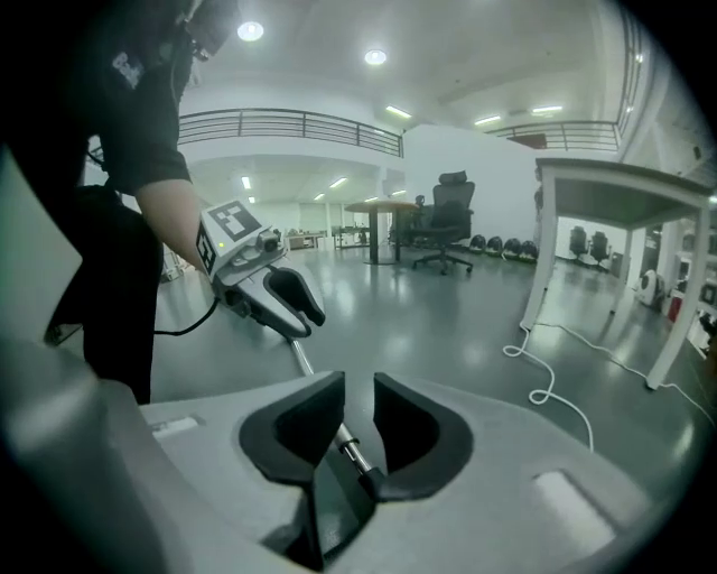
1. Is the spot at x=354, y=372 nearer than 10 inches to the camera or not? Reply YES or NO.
NO
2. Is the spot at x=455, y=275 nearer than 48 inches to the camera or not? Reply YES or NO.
NO
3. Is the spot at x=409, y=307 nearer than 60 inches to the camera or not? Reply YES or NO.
YES
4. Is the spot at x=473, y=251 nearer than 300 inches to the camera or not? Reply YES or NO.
YES
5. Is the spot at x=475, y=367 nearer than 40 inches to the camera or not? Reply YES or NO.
YES
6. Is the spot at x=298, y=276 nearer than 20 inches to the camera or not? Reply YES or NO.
YES
